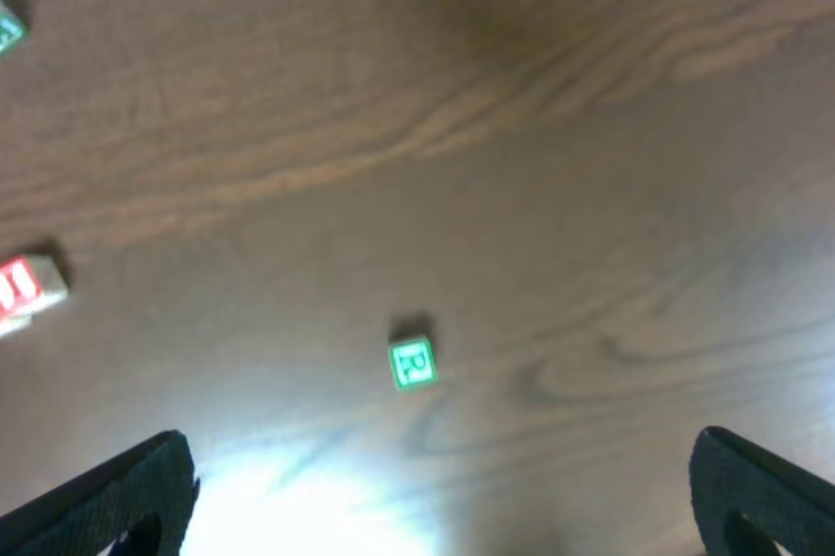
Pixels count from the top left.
Input: Before grasping the block at (22, 285), should you move the gripper right?
Output: No
Input: Tell me how much farther the gripper must advance to line up with the block at (22, 285).
Output: 0.233m
Input: Should the end effector go left or right so it's aligned with the green-marked cube at (411, 356)?
Output: Left
